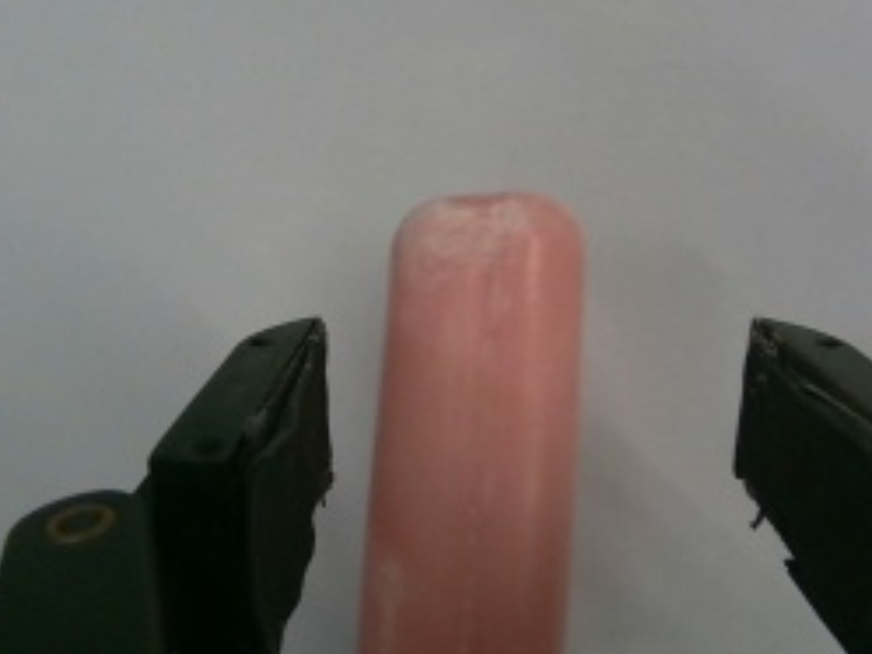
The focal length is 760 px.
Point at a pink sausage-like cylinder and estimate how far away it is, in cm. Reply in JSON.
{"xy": [474, 438], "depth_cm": 10.8}
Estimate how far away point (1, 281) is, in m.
0.17
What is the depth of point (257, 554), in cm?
7.0
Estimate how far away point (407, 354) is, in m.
0.11
